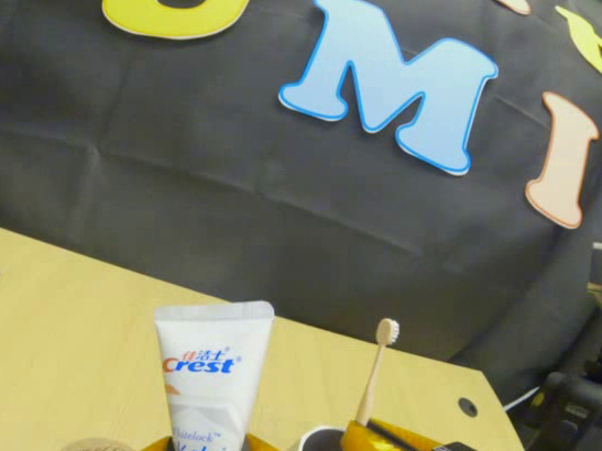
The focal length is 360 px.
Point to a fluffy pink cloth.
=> not in frame
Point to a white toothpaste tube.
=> (209, 371)
